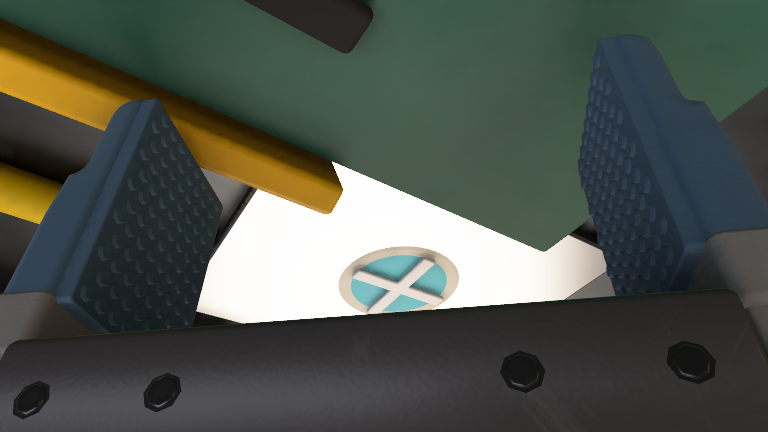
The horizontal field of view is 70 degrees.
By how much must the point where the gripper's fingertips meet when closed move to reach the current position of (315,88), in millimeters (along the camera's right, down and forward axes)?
(-16, -12, 6)

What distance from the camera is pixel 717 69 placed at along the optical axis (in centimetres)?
13.8

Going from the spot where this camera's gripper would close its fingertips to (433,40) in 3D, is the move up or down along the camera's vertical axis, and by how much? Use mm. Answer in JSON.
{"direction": "up", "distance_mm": 22}

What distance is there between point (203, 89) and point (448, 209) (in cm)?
8.0

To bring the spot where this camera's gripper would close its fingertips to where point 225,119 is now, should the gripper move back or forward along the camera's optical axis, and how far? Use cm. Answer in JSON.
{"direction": "forward", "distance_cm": 2.0}

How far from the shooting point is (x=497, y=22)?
0.12 meters

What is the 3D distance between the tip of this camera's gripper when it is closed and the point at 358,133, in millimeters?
19

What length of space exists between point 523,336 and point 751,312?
3.0 centimetres

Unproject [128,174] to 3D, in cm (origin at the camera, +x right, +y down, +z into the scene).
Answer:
(-5.0, -0.8, 10.8)

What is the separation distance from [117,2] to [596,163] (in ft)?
0.35

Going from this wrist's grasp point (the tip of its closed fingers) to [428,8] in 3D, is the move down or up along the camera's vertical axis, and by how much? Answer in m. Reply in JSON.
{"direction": "up", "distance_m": 0.027}

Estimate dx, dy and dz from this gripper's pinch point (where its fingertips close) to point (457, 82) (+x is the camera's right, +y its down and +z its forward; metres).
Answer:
(0.019, -0.014, 0.007)

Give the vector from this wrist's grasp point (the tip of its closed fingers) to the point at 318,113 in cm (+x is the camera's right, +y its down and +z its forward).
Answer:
(-1.6, -0.7, 1.2)

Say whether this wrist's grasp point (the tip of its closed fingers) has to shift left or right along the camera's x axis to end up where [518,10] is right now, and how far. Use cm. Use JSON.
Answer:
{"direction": "right", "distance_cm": 3.1}

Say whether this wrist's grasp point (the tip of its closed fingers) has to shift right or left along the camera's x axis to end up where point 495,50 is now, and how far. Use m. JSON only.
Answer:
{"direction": "right", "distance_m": 0.027}

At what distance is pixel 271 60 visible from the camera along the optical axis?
12.9 centimetres

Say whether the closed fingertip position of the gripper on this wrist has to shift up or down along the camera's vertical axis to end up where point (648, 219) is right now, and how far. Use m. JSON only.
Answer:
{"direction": "down", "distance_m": 0.020}

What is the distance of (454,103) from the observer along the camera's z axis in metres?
0.14

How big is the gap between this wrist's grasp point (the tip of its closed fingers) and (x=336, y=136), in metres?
0.02

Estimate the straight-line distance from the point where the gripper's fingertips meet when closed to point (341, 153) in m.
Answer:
0.03
